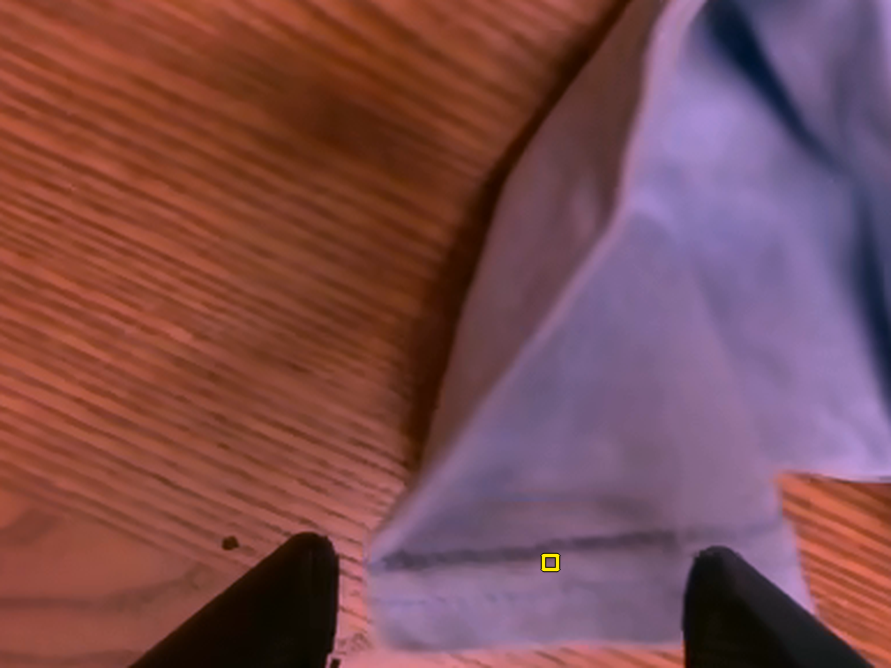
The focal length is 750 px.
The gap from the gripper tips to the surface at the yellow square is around 2 centimeters.
